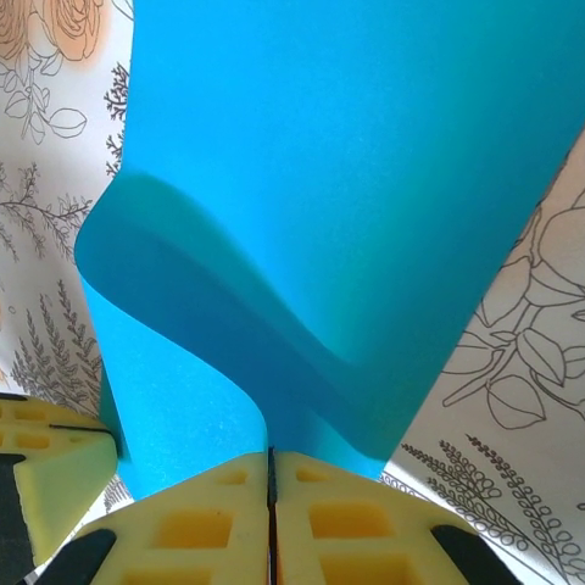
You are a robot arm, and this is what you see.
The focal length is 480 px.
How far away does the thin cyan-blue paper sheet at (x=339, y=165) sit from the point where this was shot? The thin cyan-blue paper sheet at (x=339, y=165) has a depth from the camera of 8.7 centimeters.
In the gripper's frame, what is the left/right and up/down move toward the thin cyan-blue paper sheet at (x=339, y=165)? Relative to where the gripper currently aims, the thin cyan-blue paper sheet at (x=339, y=165) lies 1.2 centimeters to the right and 5.6 centimeters up.
